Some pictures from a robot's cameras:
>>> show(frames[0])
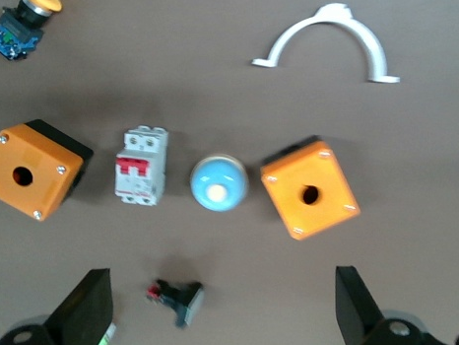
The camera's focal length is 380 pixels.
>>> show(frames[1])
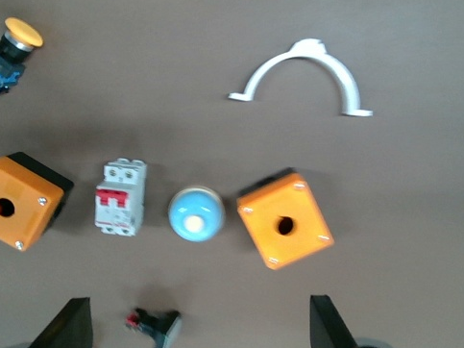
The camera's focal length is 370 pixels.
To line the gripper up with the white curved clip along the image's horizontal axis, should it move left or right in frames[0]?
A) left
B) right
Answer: B
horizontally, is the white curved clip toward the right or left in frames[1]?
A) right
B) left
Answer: A
